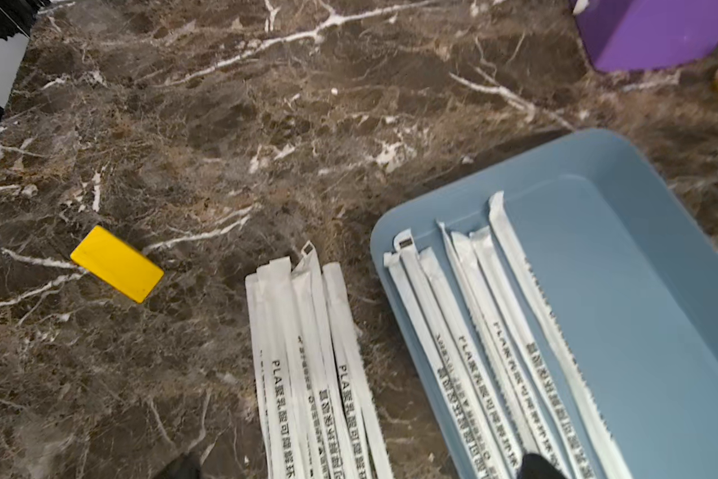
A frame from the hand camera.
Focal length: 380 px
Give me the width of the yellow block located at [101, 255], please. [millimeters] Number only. 31
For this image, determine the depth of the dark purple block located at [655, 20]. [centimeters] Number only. 28
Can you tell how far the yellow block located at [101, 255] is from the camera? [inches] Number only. 11
